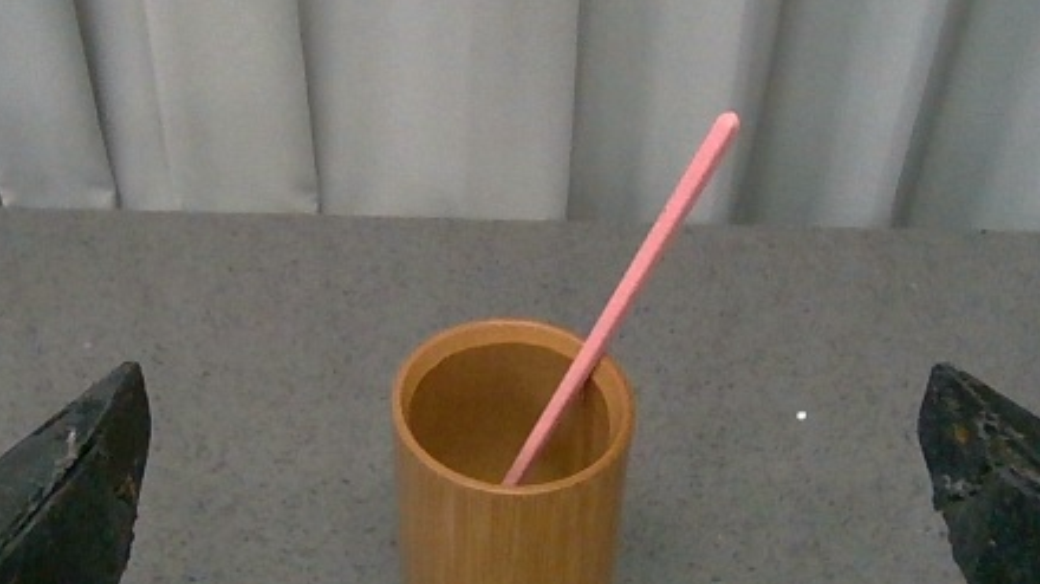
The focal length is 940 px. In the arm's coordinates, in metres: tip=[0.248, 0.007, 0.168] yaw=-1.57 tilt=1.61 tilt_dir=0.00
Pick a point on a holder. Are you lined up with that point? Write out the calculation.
Holder: pixel (509, 568)
Where the gripper would land if lowered vertically: below the image
Gap right in the image ≈ 0.009 m
Gap up in the image ≈ 0.129 m
Image right, in the arm's axes = (cos(yaw), sin(yaw)) = (cos(-1.57), sin(-1.57)) = (0.001, -1.000)
Image up, in the arm's axes = (-sin(yaw), cos(yaw)) = (1.000, 0.001)
Move = gap right * image right + gap up * image up = 0.009 * (0.001, -1.000) + 0.129 * (1.000, 0.001) = (0.129, -0.009) m
Target = tip + move = (0.248, 0.007) + (0.129, -0.009) = (0.377, -0.002) m
Distance to move = sqrt(0.129^2 + (-0.009)^2) = 0.129 m
Lined up (within 0.02 m)? 0.129 >= 0.02, so no
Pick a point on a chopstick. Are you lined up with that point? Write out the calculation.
Chopstick: pixel (627, 294)
Where the gripper would land if lowered vertically: below the image
Gap right in the image ≈ 0.053 m
Gap up in the image ≈ 0.189 m
Image right, in the arm's axes = (cos(yaw), sin(yaw)) = (cos(-1.57), sin(-1.57)) = (0.001, -1.000)
Image up, in the arm's axes = (-sin(yaw), cos(yaw)) = (1.000, 0.001)
Move = gap right * image right + gap up * image up = 0.053 * (0.001, -1.000) + 0.189 * (1.000, 0.001) = (0.189, -0.053) m
Target = tip + move = (0.248, 0.007) + (0.189, -0.053) = (0.437, -0.046) m
Distance to move = sqrt(0.189^2 + (-0.053)^2) = 0.196 m
Lined up (within 0.02 m)? 0.196 >= 0.02, so no
